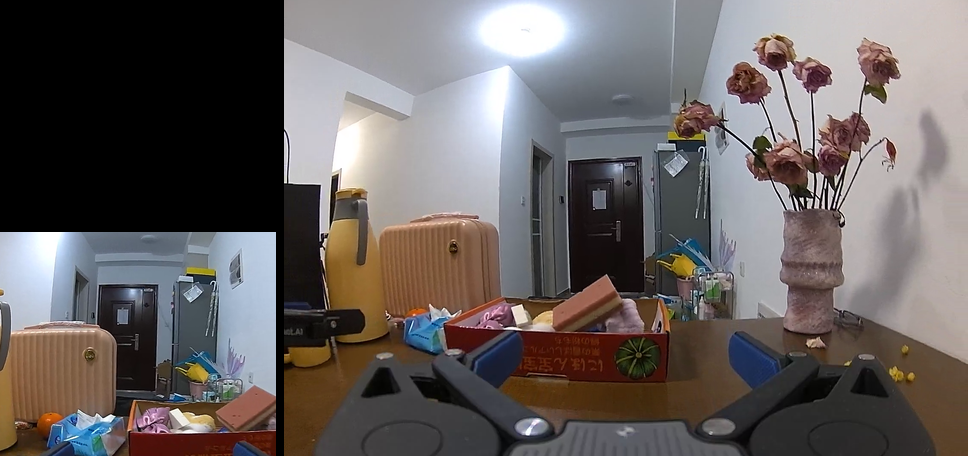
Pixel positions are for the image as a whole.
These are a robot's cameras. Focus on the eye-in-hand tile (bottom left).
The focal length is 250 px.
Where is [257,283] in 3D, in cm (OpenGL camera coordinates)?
(93.6, 51.2, -180.7)

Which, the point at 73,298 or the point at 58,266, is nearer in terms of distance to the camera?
the point at 58,266

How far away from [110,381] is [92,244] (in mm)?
4175

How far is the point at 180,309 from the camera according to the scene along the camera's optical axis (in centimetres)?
314.1

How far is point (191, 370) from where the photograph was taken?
278.4 centimetres

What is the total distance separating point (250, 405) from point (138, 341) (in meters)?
4.499

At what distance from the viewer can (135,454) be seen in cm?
35.9

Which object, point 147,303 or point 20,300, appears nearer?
point 20,300

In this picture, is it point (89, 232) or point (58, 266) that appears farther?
point (89, 232)

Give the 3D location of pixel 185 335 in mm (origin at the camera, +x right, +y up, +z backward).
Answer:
(596, 109, -3131)

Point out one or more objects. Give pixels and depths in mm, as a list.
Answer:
- red cardboard box (218, 450): 350 mm
- satiny purple scrunchie (153, 419): 446 mm

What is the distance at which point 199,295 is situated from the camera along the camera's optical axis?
3120 millimetres

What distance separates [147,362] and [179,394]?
74.63 inches

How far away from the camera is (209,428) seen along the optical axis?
1.478ft

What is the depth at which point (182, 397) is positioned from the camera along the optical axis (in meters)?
2.922

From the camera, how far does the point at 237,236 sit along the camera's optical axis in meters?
2.233

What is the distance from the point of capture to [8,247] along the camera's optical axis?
2.792 meters

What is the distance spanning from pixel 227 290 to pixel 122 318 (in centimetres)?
263.0
